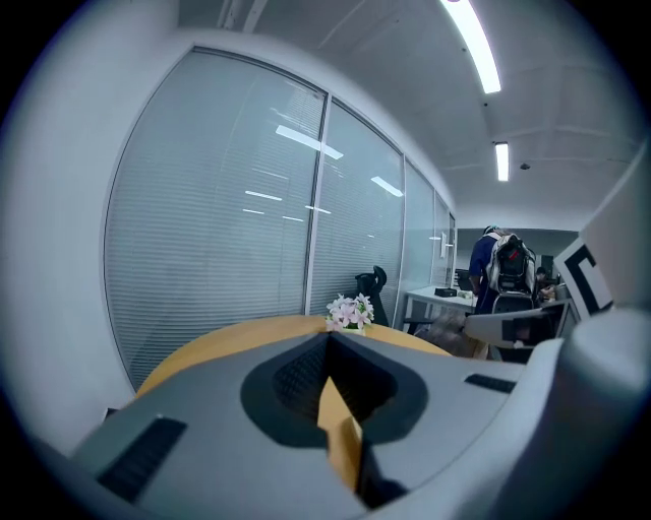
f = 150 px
pixel [313, 321] depth	29.7 inches
direct distance pixel [407, 340]–pixel [222, 263]	35.5 inches
nearer item, pixel [407, 340] vs pixel [459, 323]	Pixel [407, 340]
